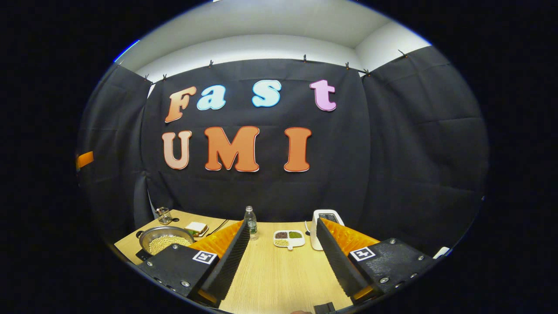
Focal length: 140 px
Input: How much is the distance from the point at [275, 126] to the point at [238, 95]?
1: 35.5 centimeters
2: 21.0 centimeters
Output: 1
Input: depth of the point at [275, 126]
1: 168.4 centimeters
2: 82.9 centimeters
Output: 2
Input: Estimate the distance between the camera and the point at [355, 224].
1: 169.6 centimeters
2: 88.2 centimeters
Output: 2
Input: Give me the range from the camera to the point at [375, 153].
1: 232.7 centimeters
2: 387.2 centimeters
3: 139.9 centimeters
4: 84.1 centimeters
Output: 4
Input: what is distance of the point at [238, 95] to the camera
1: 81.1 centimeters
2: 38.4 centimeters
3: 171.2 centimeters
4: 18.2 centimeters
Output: 1
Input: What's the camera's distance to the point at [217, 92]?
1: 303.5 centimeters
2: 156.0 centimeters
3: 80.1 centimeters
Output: 3
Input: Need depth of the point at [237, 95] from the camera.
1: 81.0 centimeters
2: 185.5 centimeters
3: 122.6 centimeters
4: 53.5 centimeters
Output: 1
